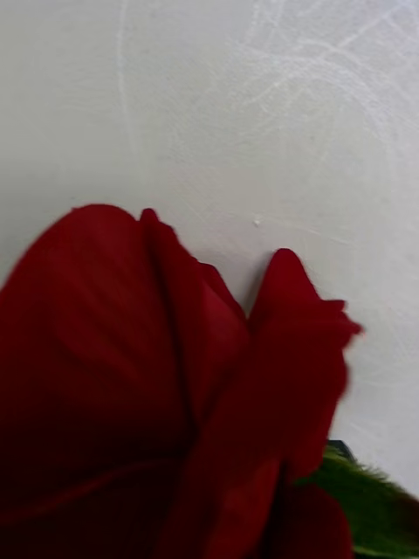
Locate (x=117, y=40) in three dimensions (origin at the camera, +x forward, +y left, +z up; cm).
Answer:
(6.9, 1.9, 4.9)

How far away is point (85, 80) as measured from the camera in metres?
0.071

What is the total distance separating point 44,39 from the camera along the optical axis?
69mm

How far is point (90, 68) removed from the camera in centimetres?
7.0

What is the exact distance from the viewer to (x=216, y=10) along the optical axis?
0.226 ft

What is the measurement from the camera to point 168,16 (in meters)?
0.069

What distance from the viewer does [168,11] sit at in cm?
6.9

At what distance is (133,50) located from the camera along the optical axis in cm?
7.0

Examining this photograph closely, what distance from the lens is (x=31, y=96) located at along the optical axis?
0.234 feet

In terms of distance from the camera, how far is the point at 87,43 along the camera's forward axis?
2.73 inches

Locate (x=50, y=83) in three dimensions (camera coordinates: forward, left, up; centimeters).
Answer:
(7.1, 3.3, 4.1)
